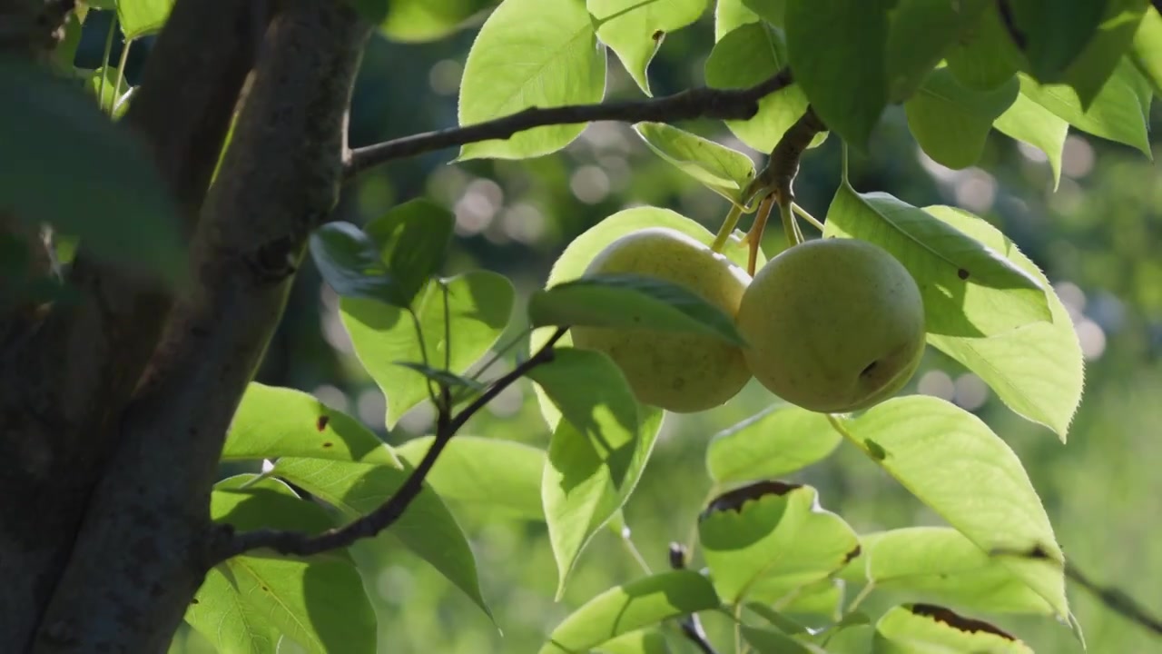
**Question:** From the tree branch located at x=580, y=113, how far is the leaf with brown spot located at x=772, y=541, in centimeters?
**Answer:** 22.3 cm

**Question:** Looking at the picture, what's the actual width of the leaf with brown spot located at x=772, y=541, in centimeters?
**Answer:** 6.0 cm

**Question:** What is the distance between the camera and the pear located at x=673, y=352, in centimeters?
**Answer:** 68.5 cm

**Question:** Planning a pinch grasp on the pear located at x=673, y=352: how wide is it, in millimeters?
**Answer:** 67 mm

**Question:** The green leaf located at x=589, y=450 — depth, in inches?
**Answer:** 26.7 in

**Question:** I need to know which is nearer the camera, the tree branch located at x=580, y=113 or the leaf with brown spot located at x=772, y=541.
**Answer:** the tree branch

